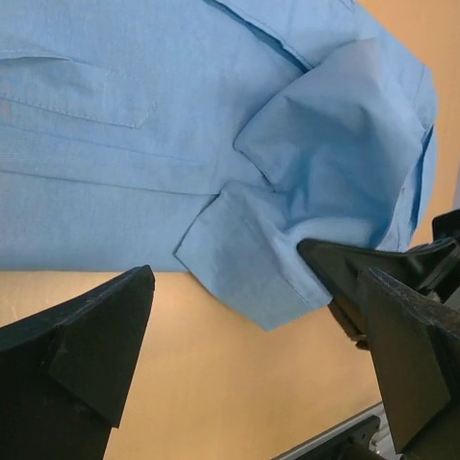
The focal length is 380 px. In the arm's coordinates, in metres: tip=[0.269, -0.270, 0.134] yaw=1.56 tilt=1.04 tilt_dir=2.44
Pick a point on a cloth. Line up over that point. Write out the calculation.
Cloth: at (194, 135)
Going straight down, the gripper lands at: (119, 240)
Error right in the picture ~ 0.055 m
Error up in the picture ~ 0.066 m
Picture right, in the arm's axes = (cos(yaw), sin(yaw)) = (cos(1.56), sin(1.56)) = (0.011, 1.000)
Picture up, in the arm's axes = (-sin(yaw), cos(yaw)) = (-1.000, 0.011)
Move = error right * picture right + error up * picture up = 0.055 * (0.011, 1.000) + 0.066 * (-1.000, 0.011) = (-0.065, 0.056) m
Target = tip + move = (0.269, -0.270) + (-0.065, 0.056) = (0.204, -0.214) m
Length of the move = sqrt((-0.065)**2 + 0.056**2) = 0.086 m
Lined up to begin with (within 0.02 m)? 0.086 >= 0.02, so no
